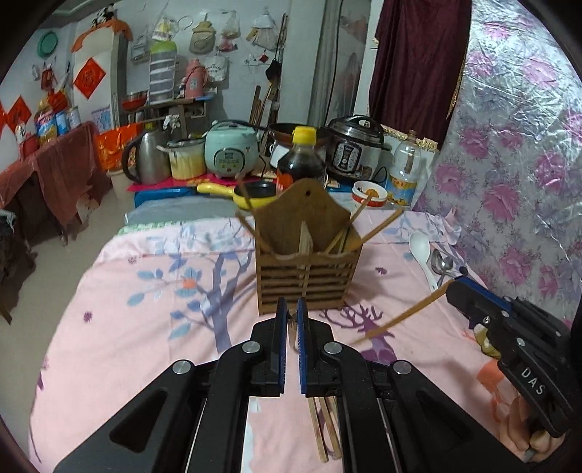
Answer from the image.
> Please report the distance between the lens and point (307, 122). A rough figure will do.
1992 mm
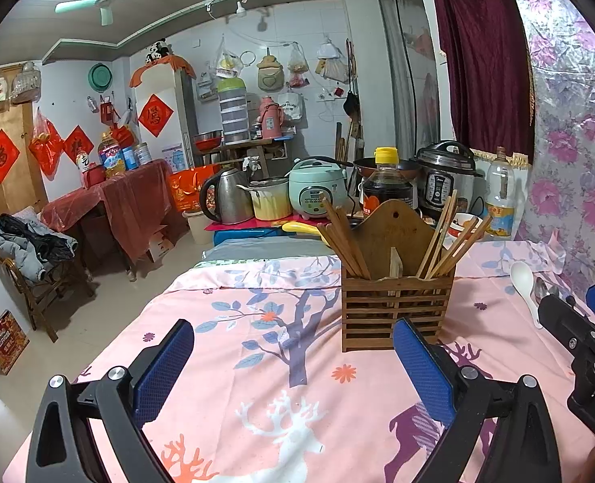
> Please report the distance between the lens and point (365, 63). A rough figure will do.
1703 mm
